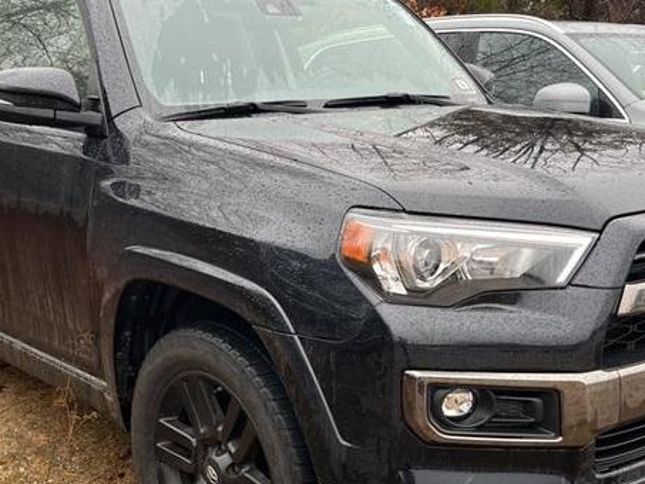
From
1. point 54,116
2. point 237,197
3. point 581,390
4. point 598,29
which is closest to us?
point 581,390

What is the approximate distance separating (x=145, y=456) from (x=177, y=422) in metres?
0.19

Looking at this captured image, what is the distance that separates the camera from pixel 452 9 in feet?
55.7

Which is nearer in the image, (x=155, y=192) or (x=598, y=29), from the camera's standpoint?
(x=155, y=192)

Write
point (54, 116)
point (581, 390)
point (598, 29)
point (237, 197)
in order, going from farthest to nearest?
1. point (598, 29)
2. point (54, 116)
3. point (237, 197)
4. point (581, 390)

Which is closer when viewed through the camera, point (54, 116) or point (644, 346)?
point (644, 346)

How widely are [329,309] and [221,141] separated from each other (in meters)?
0.74

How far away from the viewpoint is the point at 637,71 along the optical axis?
19.1 feet

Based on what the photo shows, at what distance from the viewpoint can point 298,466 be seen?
250 centimetres

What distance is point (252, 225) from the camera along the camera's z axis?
2.60m

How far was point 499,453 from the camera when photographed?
7.57 ft

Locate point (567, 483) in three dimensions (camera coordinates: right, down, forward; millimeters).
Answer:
(570, 561, 2314)

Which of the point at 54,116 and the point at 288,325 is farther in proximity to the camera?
the point at 54,116

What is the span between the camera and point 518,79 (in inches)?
238

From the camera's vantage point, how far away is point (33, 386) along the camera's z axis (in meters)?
4.94

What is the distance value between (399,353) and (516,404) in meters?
0.30

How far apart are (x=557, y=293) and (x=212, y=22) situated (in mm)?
1777

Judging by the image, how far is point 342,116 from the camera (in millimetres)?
3287

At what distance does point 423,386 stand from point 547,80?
397cm

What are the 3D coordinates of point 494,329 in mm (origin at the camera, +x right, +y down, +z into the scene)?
(393, 201, 2294)

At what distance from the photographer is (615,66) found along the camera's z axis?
579 centimetres

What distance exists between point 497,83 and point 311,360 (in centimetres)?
411

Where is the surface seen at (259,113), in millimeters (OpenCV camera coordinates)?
(-199, -406, 3240)
